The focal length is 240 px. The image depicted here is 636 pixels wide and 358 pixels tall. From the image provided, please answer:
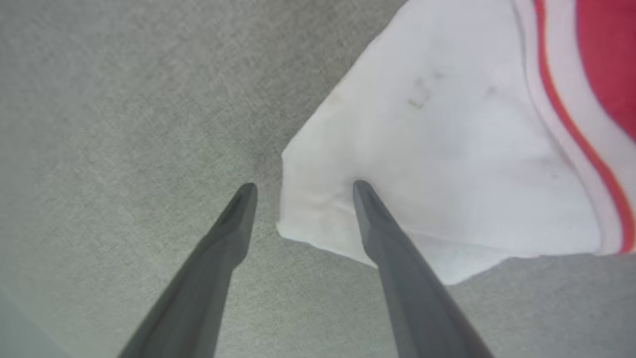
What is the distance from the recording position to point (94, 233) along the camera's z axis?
0.141 meters

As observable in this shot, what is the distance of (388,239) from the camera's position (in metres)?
0.076

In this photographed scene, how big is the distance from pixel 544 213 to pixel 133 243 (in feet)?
0.695

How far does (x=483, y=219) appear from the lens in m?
0.110

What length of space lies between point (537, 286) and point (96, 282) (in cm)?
26.5

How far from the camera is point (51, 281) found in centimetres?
16.7

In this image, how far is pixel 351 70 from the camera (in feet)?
0.313

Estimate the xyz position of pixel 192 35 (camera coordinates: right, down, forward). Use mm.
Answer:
(-52, -57, 100)

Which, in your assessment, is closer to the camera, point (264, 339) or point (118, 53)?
point (118, 53)

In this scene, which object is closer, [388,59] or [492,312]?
[388,59]

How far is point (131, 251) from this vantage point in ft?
0.461

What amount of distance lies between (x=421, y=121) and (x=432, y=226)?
5.1 centimetres

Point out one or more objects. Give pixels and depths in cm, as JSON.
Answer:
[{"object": "white cloth", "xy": [447, 149], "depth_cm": 10.2}]

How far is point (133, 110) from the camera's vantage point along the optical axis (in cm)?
11.3

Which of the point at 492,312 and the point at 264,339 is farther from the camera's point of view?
the point at 264,339

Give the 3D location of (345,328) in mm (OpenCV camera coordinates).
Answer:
(17, 92, 139)

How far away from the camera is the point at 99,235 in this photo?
0.141 m

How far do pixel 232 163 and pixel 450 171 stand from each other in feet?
0.324
